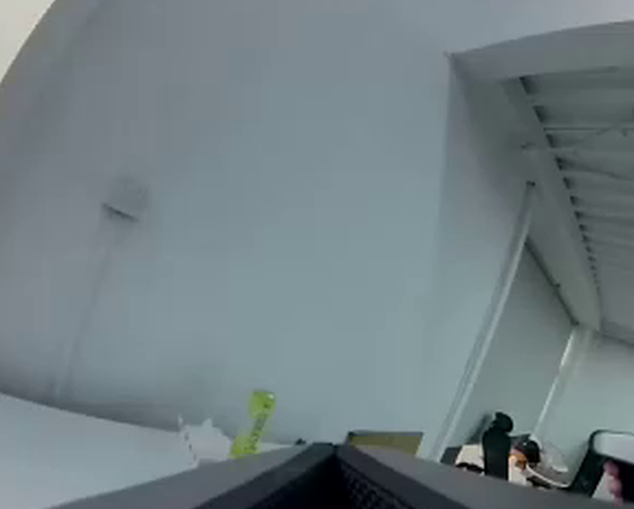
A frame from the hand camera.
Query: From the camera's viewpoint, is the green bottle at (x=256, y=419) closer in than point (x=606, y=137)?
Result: Yes.
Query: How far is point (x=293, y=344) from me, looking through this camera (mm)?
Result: 1048 millimeters.
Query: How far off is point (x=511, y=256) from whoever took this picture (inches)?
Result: 80 inches.
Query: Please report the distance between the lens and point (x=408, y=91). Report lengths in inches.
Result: 48 inches.
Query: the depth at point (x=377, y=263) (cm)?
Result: 124 centimeters.
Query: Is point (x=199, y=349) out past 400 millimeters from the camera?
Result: Yes.
